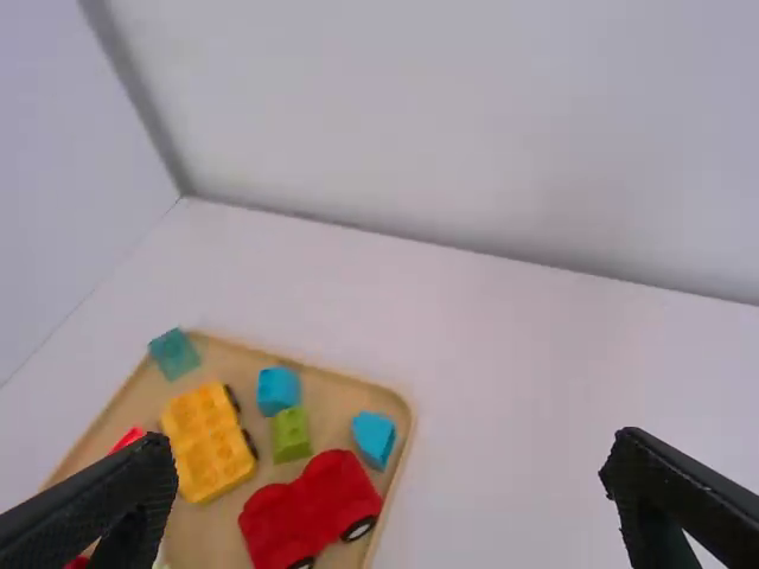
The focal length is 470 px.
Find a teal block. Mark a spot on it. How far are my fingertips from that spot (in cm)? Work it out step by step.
Where the fingertips would meet: at (392, 457), depth ≈ 9.5 cm
Teal block: at (176, 353), depth ≈ 43.1 cm
Ahead = object depth − fingertip depth = 43.1 − 9.5 = 33.6 cm
Right of the fingertips ≈ -20.0 cm
Down from the fingertips ≈ 2.6 cm
Distance = √(ahead² + right² + down²) = √(33.6² + (-20.0)² + 2.6²) = 39.2 cm
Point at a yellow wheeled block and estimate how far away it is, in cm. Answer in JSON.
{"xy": [204, 440], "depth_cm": 36.8}
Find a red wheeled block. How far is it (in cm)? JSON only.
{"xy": [311, 511], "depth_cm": 32.6}
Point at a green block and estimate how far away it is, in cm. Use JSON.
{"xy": [293, 435], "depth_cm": 36.3}
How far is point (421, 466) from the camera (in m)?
0.37
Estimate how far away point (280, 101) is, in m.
0.49
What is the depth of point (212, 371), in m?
0.44
